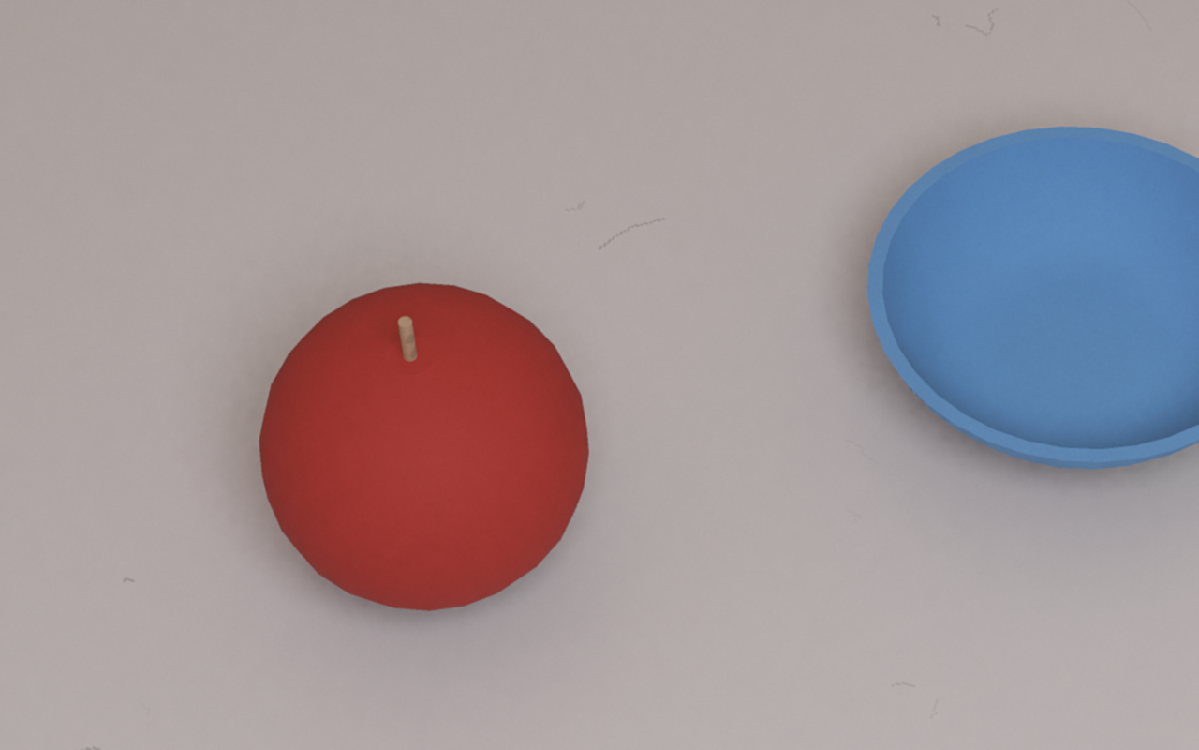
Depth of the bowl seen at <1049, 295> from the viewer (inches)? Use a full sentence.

In camera coordinates, the bowl seen at <1049, 295> has a depth of 25.3 inches.

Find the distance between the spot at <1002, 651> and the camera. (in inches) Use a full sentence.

In this image, the depth of the spot at <1002, 651> is roughly 23.5 inches.

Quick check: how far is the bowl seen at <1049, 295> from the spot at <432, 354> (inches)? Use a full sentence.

The distance from the bowl seen at <1049, 295> to the spot at <432, 354> is 5.5 inches.

